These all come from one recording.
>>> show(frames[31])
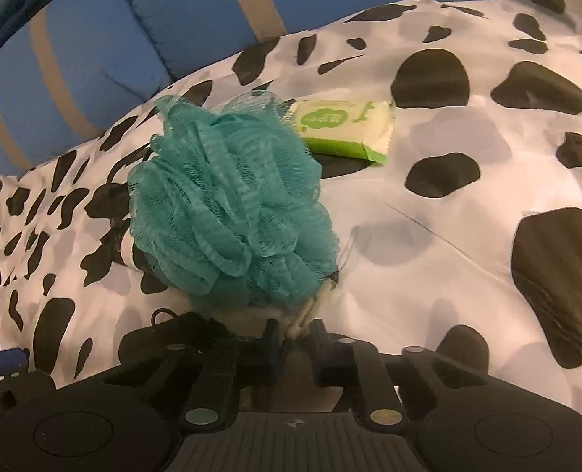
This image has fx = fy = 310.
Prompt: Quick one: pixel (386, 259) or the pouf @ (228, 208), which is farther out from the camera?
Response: pixel (386, 259)

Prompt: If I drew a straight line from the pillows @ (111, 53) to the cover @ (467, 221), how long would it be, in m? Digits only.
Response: 0.551

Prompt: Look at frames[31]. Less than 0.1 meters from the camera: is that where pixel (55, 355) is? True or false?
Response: false

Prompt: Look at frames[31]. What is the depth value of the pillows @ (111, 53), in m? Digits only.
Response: 0.397

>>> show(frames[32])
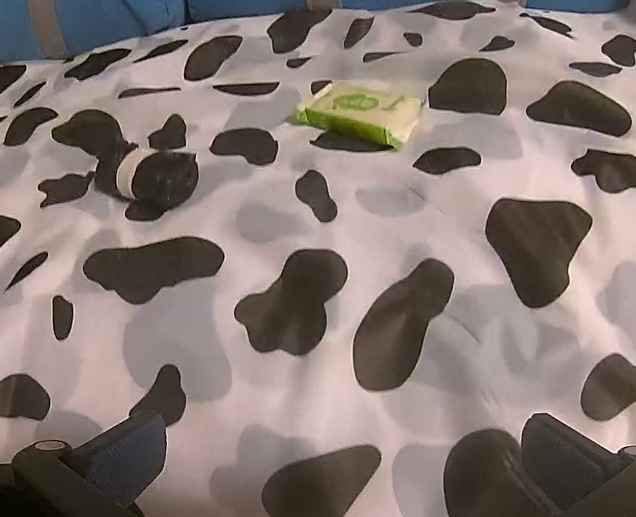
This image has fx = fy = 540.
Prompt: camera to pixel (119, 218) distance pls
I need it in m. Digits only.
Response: 0.416

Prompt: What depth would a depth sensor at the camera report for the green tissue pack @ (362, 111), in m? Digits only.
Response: 0.436

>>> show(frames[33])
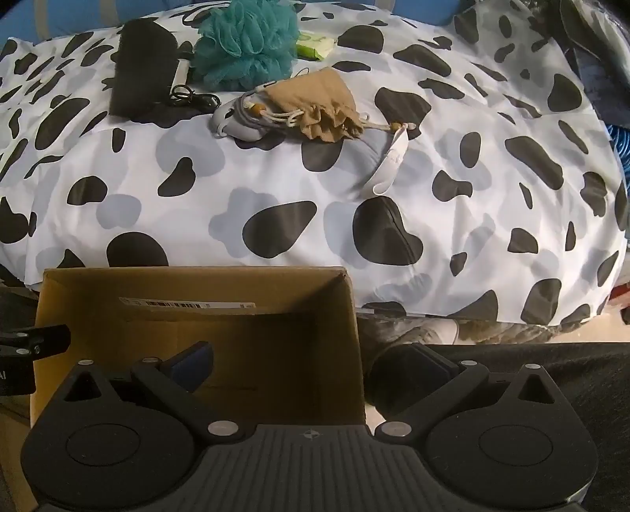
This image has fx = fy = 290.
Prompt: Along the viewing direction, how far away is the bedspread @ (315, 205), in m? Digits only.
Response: 0.252

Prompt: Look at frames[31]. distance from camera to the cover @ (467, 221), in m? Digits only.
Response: 0.156

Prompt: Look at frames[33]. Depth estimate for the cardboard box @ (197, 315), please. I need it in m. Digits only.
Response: 0.261

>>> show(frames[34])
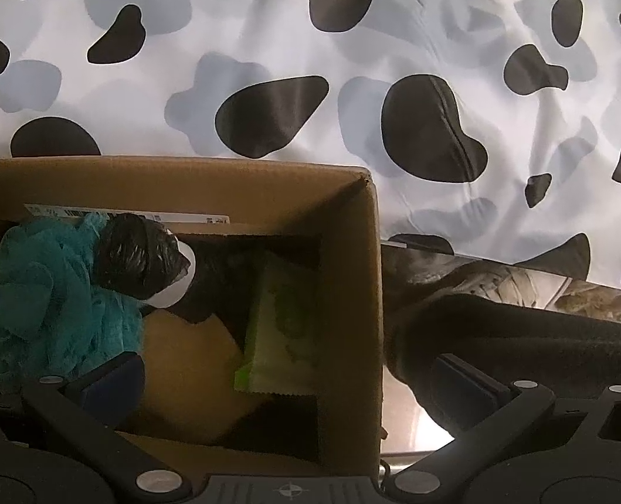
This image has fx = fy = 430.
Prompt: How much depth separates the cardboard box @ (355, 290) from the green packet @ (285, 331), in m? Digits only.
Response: 0.069

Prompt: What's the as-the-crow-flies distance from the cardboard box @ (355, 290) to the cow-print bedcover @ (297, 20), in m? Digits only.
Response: 0.155

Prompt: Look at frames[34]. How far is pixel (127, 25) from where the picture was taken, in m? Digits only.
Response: 0.220

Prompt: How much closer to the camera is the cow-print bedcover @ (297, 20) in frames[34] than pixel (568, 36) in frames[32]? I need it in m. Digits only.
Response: 0.271

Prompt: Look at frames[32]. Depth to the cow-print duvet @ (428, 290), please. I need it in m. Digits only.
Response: 0.310

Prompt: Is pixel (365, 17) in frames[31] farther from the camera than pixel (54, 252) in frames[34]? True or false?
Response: true

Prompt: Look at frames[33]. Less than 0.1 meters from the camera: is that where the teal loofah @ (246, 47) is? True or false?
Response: false

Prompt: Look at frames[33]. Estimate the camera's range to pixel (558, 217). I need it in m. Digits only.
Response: 0.260

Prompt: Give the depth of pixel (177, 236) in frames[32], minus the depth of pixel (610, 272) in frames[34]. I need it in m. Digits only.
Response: 0.095

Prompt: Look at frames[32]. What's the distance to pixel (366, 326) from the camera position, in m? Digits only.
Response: 0.299

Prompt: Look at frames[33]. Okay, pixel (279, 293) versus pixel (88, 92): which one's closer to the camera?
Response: pixel (279, 293)

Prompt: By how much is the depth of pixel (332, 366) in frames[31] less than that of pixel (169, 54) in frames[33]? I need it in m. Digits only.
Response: 0.142

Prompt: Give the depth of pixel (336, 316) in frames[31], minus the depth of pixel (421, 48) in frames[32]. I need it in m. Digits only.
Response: -0.354

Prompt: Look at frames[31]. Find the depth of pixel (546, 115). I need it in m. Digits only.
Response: 0.169

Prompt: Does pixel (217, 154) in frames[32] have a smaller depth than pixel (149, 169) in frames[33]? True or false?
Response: false

